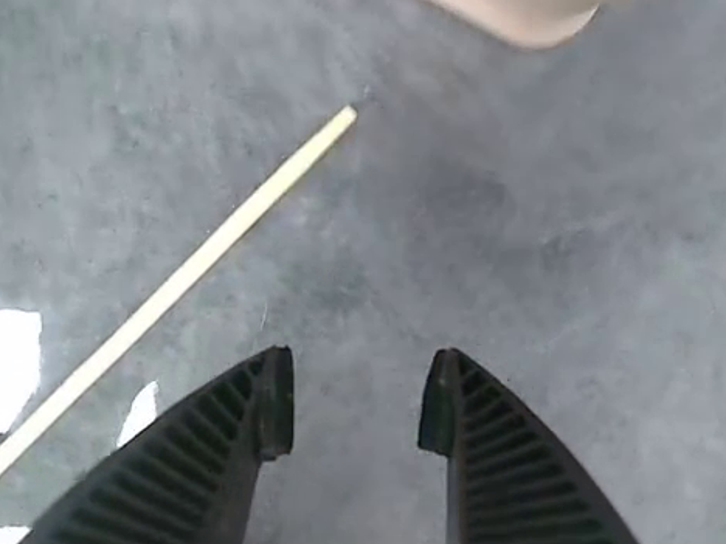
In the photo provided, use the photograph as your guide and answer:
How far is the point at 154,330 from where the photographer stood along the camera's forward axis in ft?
0.652

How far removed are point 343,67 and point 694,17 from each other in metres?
0.104

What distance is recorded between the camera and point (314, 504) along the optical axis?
20.9 cm

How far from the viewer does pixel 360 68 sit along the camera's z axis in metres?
0.198

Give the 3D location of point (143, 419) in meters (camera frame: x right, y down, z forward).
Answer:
(-0.063, 0.042, 0.201)

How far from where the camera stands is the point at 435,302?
0.207 meters

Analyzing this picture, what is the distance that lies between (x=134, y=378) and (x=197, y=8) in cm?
10.6

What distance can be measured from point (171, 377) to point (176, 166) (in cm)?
6.0

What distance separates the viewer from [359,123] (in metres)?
0.199

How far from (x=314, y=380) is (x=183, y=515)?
0.383 ft

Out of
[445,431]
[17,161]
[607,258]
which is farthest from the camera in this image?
[607,258]

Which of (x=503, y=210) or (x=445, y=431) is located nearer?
(x=445, y=431)

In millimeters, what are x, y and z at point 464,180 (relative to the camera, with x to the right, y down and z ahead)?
(30, -27, 204)

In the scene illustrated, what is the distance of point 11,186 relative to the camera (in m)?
0.191

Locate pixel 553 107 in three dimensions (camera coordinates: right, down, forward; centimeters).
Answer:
(5.5, -4.8, 20.5)

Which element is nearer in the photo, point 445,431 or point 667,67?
point 445,431

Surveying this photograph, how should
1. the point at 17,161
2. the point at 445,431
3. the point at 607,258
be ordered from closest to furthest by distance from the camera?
the point at 445,431, the point at 17,161, the point at 607,258

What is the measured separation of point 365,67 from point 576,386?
0.114m

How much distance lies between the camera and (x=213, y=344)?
201 mm

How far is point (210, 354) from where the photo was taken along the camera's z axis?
201mm

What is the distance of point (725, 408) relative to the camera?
0.220 metres

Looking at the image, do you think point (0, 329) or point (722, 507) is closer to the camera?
point (0, 329)

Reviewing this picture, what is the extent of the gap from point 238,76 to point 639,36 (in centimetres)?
11.7
